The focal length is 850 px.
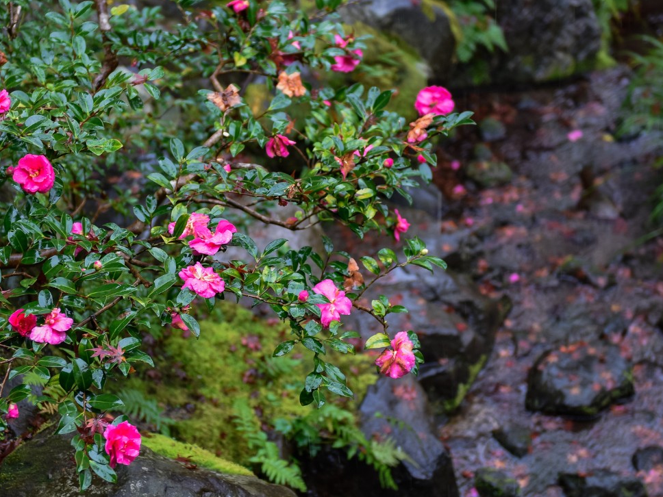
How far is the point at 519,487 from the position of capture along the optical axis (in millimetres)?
4710

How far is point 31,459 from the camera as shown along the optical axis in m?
3.18

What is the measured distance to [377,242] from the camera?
19.1 ft

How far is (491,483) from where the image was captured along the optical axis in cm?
468

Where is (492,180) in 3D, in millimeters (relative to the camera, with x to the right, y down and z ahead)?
(1229, -518, 6683)

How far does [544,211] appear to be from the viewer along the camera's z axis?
6475 mm

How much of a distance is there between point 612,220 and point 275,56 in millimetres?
3567

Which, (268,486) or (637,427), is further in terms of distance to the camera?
(637,427)

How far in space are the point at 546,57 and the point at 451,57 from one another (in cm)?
111

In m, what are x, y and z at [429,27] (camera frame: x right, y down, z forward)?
(0.74, -1.68, 6.66)

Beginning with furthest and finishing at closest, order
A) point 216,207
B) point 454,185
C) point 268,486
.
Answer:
point 454,185 → point 268,486 → point 216,207

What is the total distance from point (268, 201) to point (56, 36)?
1.05 m

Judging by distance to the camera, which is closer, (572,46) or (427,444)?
(427,444)

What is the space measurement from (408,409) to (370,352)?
48 cm

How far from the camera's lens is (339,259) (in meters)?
2.99

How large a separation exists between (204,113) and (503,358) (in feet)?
8.29

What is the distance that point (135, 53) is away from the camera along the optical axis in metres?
3.65

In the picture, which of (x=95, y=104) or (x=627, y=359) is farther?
(x=627, y=359)

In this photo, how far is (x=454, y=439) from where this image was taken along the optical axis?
16.4 ft

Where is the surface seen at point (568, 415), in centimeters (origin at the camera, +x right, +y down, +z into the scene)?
(141, 100, 513)

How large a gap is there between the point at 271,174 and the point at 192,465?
4.02ft

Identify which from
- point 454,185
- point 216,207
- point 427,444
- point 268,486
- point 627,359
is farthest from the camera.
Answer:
point 454,185

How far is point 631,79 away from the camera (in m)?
7.60
